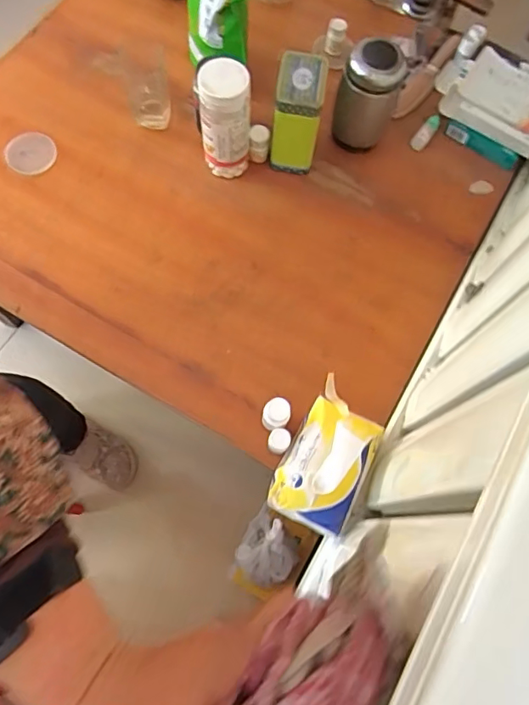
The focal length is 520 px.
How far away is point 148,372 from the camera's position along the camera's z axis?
27.34 inches

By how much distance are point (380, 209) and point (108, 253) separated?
0.41 m

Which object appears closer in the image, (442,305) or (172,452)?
(442,305)

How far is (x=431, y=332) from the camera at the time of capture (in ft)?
2.35

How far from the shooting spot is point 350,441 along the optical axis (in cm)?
59.6

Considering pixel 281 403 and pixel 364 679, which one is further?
pixel 281 403

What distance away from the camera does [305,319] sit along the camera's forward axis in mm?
727

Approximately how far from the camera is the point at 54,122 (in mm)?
805

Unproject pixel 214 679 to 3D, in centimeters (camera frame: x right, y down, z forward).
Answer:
(-2.4, 15.9, 25.7)

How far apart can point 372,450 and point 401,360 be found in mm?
139

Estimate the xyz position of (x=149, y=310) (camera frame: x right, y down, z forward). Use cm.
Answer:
(-15.7, -5.8, 72.1)

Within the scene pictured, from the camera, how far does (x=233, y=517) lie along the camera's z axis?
1.38m

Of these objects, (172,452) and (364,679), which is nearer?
(364,679)

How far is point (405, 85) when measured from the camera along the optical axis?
86.1 centimetres

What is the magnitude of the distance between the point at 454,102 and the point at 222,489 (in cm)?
104.8

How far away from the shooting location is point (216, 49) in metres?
0.76

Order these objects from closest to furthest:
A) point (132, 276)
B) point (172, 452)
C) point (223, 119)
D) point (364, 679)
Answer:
point (364, 679) < point (223, 119) < point (132, 276) < point (172, 452)

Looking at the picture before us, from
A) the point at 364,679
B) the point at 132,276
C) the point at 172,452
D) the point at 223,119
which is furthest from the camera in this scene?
the point at 172,452

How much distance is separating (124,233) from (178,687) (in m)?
0.64

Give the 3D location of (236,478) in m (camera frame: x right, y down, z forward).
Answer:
(-0.074, 0.334, 1.401)

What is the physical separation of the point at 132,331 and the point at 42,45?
0.54 metres

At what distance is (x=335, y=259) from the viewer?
2.439 ft

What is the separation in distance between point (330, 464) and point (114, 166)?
0.54m
